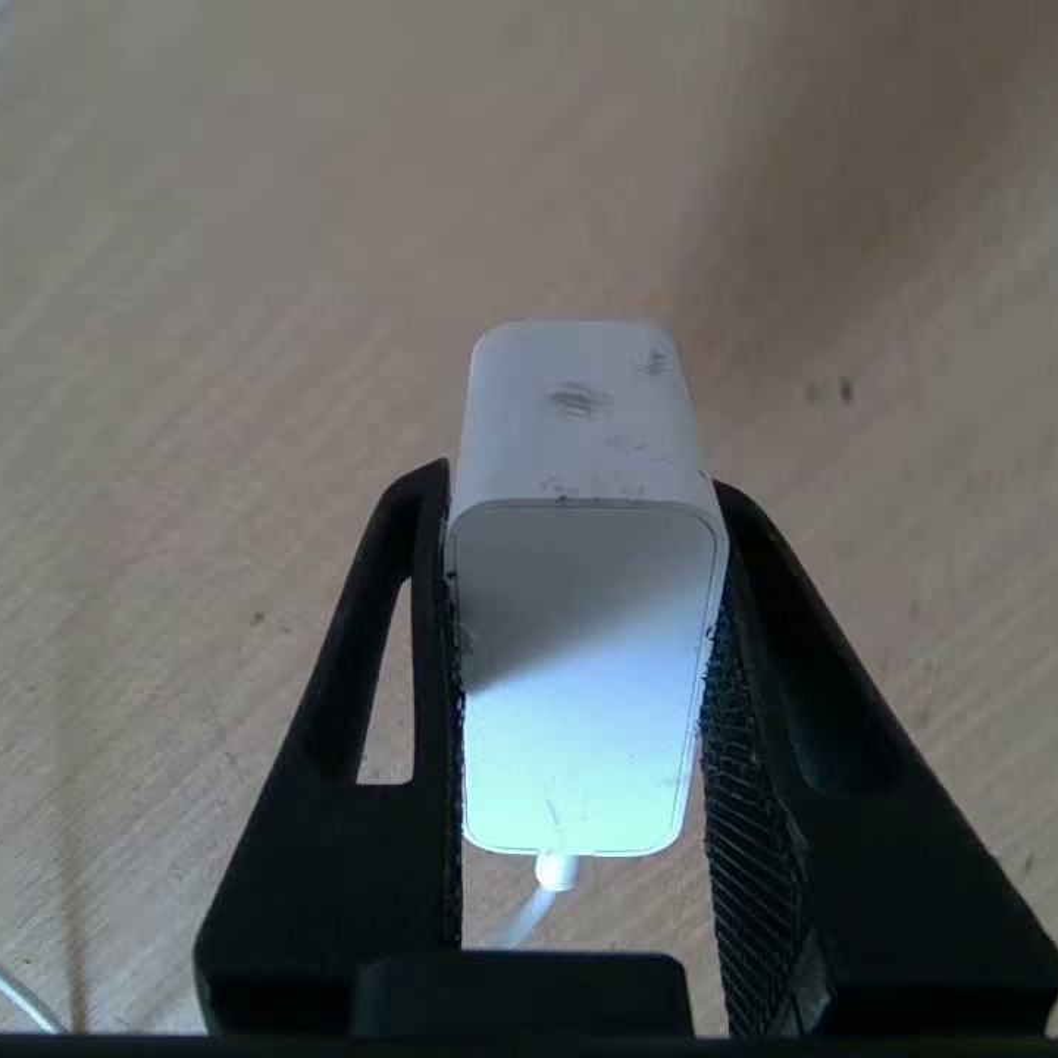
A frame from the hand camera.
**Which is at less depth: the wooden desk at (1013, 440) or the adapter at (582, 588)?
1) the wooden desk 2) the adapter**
2)

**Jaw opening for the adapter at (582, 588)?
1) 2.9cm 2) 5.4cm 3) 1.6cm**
1)

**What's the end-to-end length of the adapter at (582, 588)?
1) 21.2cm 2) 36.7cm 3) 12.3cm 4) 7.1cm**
4)

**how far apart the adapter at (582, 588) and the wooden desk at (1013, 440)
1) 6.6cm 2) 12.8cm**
2)

